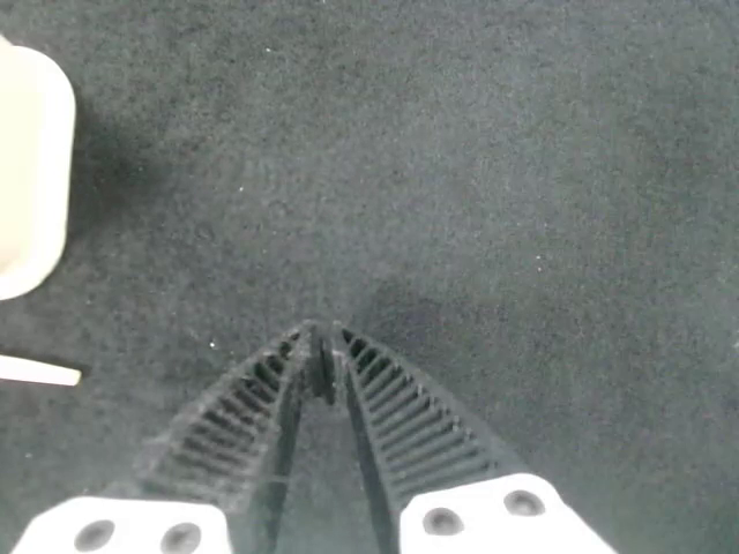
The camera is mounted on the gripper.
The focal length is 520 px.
Input: How far from the camera would you say point (x=625, y=391) is, in centimeters? Number only.
Output: 14.6
Input: camera to point (x=133, y=324) distance pls
Give it in centimeters. Number only.
Output: 14.2
Input: Estimate the distance that separates point (x=106, y=197) and point (x=625, y=391). Give it in centimeters. Number only.
Output: 15.3
